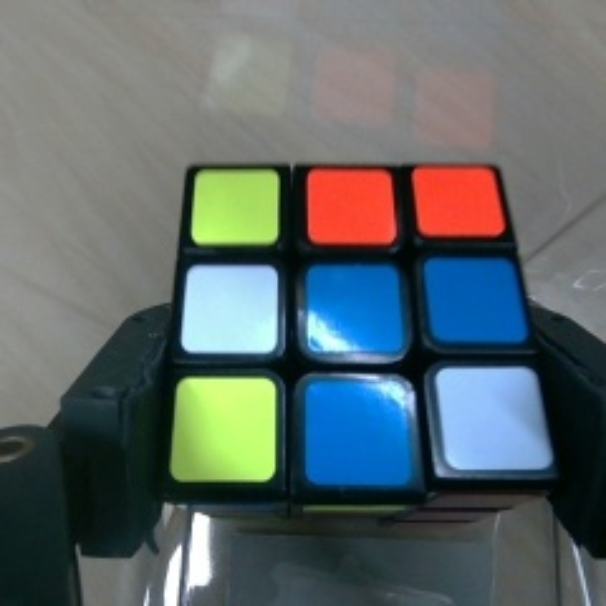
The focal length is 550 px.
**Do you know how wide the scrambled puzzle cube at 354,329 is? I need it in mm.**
54 millimeters

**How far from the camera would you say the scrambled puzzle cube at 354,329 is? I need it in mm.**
82 millimeters

